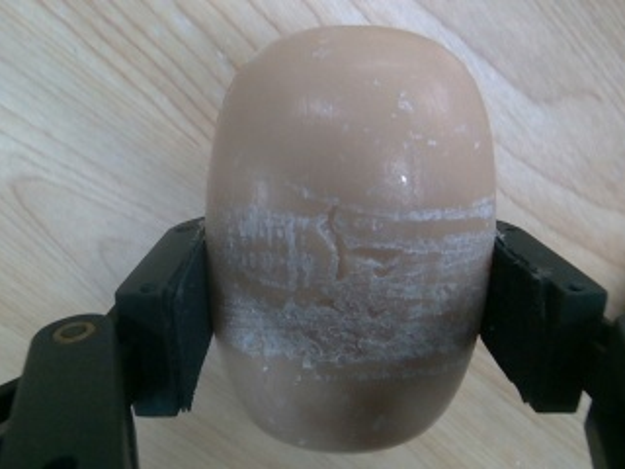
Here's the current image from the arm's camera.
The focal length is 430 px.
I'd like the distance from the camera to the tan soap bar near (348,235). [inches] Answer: 2.8 inches
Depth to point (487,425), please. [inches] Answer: 6.1 inches
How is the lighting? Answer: The lighting is soft and rather dim, with a few small highlights.
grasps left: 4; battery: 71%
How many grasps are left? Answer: There are 4 grasps left.
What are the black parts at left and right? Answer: Gripper fingers
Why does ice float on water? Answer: Ice floats because it is less dense than liquid water.
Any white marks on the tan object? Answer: Yes, there are.
